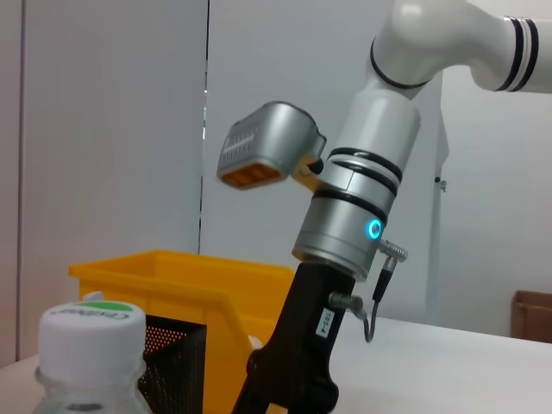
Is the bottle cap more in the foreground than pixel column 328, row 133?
Yep.
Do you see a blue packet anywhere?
Nope.
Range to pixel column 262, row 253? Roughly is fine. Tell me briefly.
922mm or so.
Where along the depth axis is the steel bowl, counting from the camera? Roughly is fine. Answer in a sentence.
I don't see the steel bowl anywhere in the frame.
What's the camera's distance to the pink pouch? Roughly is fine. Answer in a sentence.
There isn't a pink pouch in this view.
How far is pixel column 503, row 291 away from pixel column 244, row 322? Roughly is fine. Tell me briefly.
Around 1207mm.
